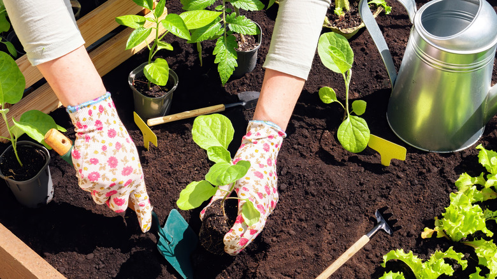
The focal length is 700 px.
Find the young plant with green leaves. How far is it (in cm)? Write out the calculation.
Pixel: (343, 65)
Endpoints: (329, 32), (358, 151)
Span in the image = √((358 - 329)² + (151 - 32)²) = 122 px
Actual span ≈ 18.6 cm
Distance from the camera = focal length · actual span / span in the image = 700 · 18.6 / 122 = 106.7 cm
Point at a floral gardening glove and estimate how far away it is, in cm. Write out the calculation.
Pixel: (109, 160)
Endpoints: (83, 104), (143, 231)
Span in the image = √((143 - 83)² + (231 - 104)²) = 140 px
Actual span ≈ 18.5 cm
Distance from the camera = focal length · actual span / span in the image = 700 · 18.5 / 140 = 92.5 cm
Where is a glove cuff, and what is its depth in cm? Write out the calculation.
Pixel: (87, 103)
Endpoints: (66, 111), (109, 95)
Span in the image = √((109 - 66)² + (111 - 95)²) = 46 px
Actual span ≈ 6.0 cm
Distance from the camera = focal length · actual span / span in the image = 700 · 6.0 / 46 = 91.3 cm
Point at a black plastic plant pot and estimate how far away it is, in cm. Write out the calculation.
Pixel: (151, 102)
Endpoints: (134, 69), (163, 115)
Span in the image = √((163 - 134)² + (115 - 69)²) = 54 px
Actual span ≈ 8.5 cm
Distance from the camera = focal length · actual span / span in the image = 700 · 8.5 / 54 = 110.2 cm
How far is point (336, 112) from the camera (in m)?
1.154
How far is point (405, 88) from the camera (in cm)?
106.3
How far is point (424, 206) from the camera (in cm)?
106.7
